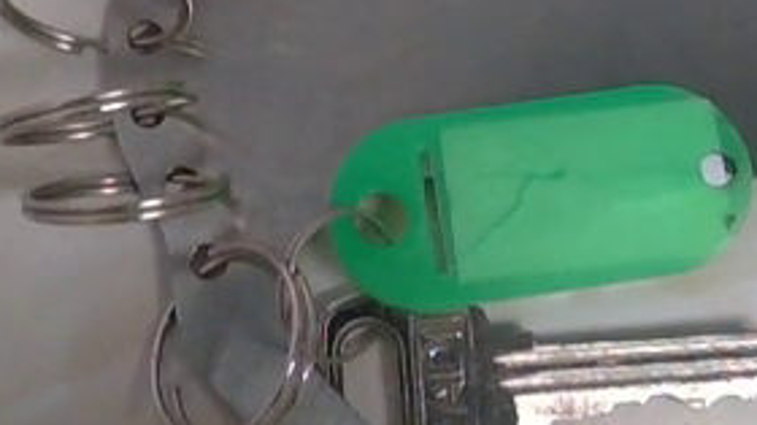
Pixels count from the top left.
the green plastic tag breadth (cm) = 2
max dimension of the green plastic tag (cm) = 5
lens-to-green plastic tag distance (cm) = 12
